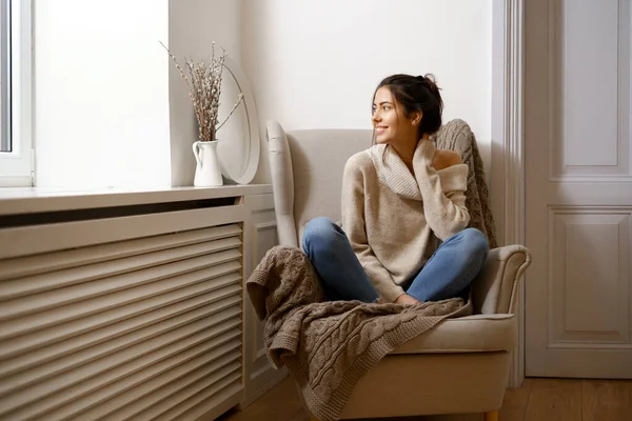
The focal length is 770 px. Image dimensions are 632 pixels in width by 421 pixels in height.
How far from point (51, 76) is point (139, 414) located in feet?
3.91

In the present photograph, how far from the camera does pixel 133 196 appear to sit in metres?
1.81

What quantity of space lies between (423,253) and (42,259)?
121 cm

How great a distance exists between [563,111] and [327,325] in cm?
145

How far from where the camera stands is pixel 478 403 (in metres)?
2.02

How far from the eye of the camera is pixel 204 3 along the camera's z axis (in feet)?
8.72

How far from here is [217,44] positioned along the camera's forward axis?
276cm

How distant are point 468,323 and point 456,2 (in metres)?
1.35

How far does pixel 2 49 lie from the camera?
238 centimetres

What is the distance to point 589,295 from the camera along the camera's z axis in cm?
289

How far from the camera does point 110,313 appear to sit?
1.73 meters

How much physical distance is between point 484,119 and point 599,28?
0.55 metres

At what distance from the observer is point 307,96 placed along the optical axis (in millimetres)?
2953

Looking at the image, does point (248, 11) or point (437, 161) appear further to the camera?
point (248, 11)

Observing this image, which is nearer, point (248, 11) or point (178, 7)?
point (178, 7)

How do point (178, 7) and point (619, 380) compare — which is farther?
point (619, 380)

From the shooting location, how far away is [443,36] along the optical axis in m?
2.82

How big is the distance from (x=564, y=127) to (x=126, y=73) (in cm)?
160

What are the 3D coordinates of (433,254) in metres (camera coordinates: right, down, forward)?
(0.35, 0.13, 2.31)

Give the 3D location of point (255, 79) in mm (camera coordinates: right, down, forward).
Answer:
(-237, -514, 3000)

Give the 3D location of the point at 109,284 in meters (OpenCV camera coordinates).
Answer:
(-0.47, 0.17, 1.73)
